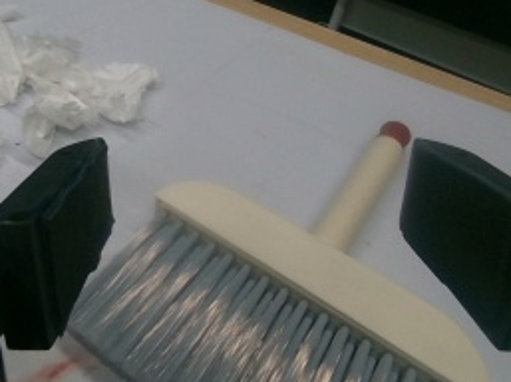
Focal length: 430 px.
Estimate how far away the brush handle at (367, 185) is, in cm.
25.3
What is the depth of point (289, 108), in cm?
33.4
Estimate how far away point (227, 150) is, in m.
0.28
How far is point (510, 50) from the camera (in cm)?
140.5
